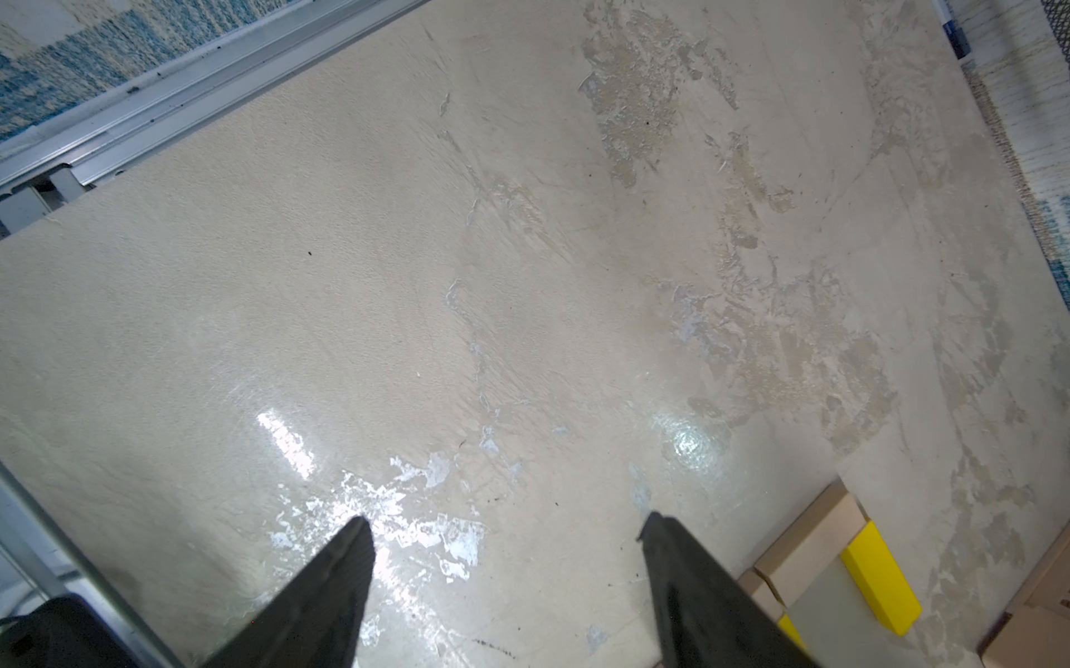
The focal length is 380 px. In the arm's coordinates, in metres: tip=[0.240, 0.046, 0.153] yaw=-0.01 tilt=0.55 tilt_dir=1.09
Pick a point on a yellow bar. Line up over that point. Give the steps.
Yellow bar: at (867, 558)
Spot straight below the gripper: (461, 416)
Error right in the picture ~ 0.304 m
Error up in the picture ~ -0.115 m
Picture right, in the arm's axes = (cos(yaw), sin(yaw)) = (cos(-0.01), sin(-0.01)) = (1.000, -0.010)
Picture up, in the arm's axes = (-sin(yaw), cos(yaw)) = (0.010, 1.000)
Move = error right * picture right + error up * picture up = 0.304 * (1.000, -0.010) + (-0.115) * (0.010, 1.000) = (0.303, -0.118) m
Goal = tip + move = (0.240, 0.046) + (0.303, -0.118) = (0.543, -0.072) m
Distance to move = sqrt(0.303**2 + (-0.118)**2) = 0.325 m
Lined up before moving (within 0.02 m)? 0.325 >= 0.02, so no
